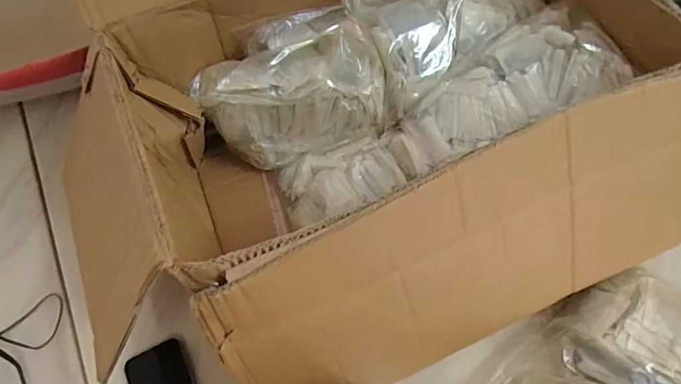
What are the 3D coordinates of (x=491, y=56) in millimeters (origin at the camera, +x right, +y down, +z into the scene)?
(188, -169, 601)

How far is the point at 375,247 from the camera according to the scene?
413mm

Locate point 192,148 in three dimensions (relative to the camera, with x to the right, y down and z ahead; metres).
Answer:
(-0.193, -0.056, 0.619)

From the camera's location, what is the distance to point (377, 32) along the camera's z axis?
1.936 feet

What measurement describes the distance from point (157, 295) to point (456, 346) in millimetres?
367

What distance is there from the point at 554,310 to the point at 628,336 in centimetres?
8.7

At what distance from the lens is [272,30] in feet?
1.964

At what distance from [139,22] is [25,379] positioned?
17.55 inches

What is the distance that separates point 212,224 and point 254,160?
0.338ft

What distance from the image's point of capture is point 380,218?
40.0cm

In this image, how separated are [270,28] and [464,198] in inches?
13.23

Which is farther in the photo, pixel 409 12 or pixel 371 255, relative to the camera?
pixel 409 12

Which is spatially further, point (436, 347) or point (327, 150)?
point (327, 150)

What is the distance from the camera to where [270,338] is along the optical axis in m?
0.430

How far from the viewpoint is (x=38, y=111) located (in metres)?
0.762

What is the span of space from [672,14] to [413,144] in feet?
0.968

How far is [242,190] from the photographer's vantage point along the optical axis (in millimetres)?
664

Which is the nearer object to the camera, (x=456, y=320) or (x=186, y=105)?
(x=456, y=320)

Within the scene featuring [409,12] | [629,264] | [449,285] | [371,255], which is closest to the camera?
[371,255]

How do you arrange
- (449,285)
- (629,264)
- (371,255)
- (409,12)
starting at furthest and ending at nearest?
(409,12) > (629,264) > (449,285) > (371,255)

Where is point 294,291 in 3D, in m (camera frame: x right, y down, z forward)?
(-0.040, 0.085, 0.408)

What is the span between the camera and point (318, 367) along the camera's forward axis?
18.31 inches

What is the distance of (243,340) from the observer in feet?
1.387
